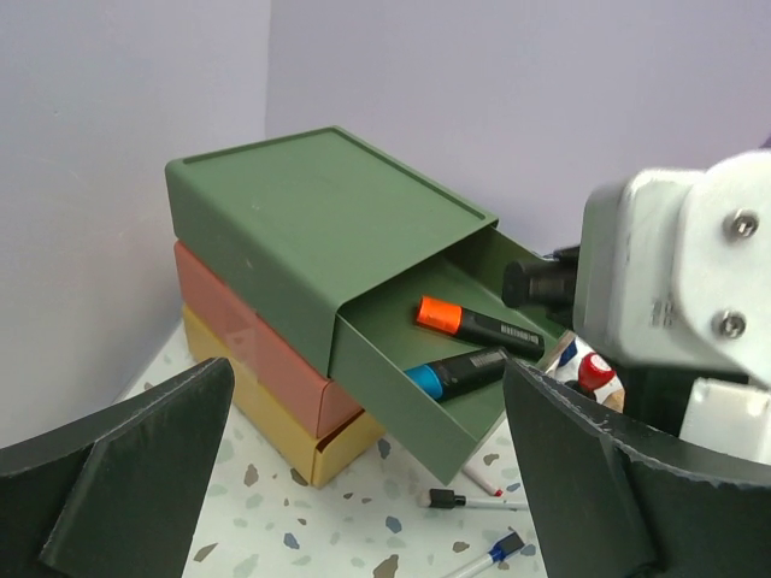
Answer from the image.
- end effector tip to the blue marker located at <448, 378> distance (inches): 7
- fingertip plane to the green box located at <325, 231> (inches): 7
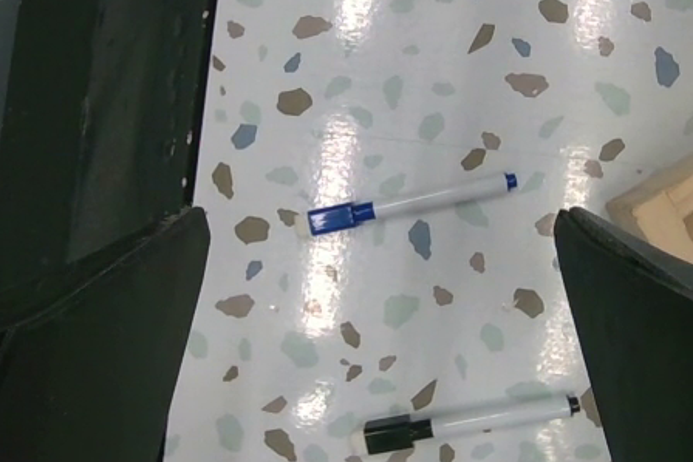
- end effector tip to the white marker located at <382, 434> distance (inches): 7
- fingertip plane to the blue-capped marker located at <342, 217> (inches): 3
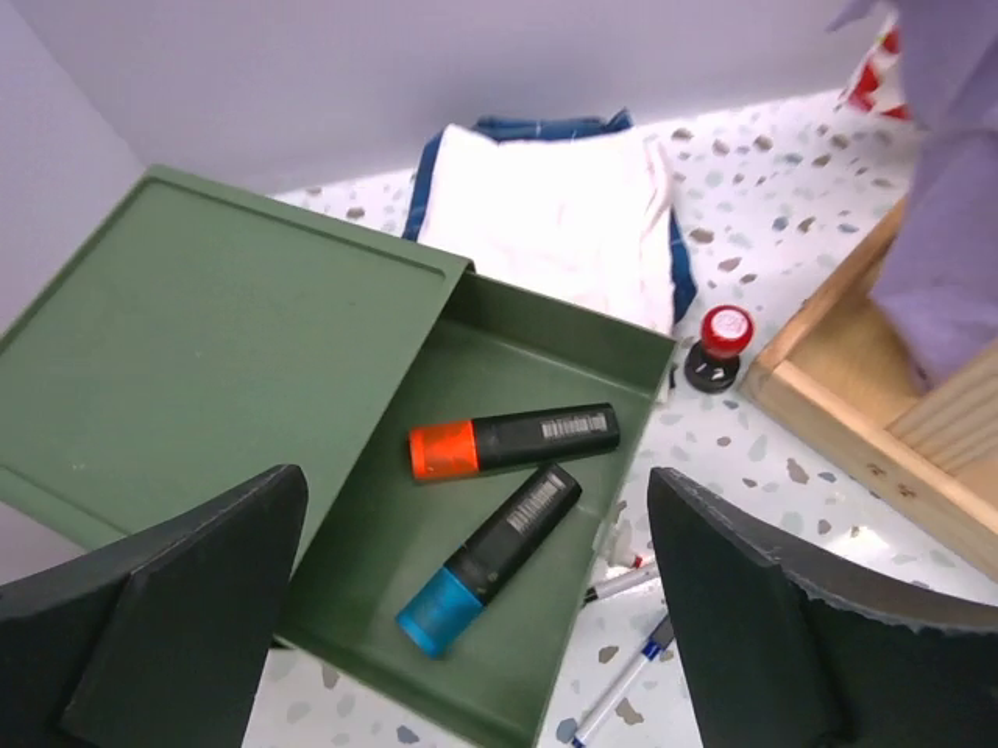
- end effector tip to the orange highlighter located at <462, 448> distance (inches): 6
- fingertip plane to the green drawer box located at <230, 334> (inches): 5
